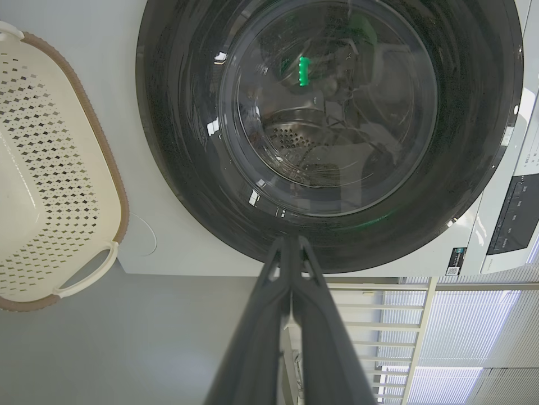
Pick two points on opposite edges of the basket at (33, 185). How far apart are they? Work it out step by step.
Real size ≈ 29.1 cm
Endpoints: (33, 36), (33, 309)
Apparent size = 309 - 36 = 273 px
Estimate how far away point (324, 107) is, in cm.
36.7
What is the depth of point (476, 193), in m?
0.342
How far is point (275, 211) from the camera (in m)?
0.405
